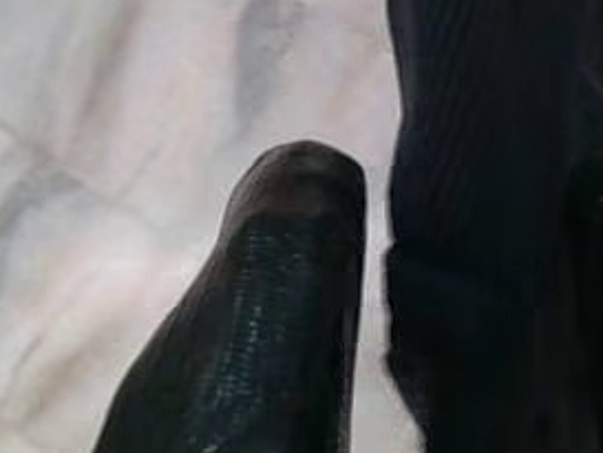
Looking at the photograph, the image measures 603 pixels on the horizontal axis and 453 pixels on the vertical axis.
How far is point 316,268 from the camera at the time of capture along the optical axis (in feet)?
0.232

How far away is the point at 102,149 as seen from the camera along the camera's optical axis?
1076mm

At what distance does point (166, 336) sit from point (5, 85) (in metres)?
1.159

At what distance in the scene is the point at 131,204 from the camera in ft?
3.433

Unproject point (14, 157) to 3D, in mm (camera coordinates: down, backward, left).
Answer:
(-87, -1122, 345)

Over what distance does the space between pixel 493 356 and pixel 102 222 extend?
3.280 feet

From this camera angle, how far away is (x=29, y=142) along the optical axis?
1.119 m

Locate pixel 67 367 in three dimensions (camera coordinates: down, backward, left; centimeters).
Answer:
(15.1, -103.1, 25.2)

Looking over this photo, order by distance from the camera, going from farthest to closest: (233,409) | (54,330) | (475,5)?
(54,330), (475,5), (233,409)

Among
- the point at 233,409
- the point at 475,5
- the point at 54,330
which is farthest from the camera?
the point at 54,330

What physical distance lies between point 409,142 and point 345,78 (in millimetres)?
913

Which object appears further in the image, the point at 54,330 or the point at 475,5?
the point at 54,330

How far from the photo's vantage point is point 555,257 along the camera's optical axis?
0.279 ft

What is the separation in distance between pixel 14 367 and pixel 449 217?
1.038 metres

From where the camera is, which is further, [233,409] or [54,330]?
[54,330]

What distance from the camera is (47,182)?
1095mm

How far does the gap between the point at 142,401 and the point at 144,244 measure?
97.8 cm

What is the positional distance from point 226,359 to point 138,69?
1.058 metres

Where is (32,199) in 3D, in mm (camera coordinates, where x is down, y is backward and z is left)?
(-35, -1098, 316)

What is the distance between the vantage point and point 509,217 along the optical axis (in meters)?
0.084

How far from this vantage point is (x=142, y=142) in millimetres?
1058

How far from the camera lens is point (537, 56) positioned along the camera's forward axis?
0.087 meters
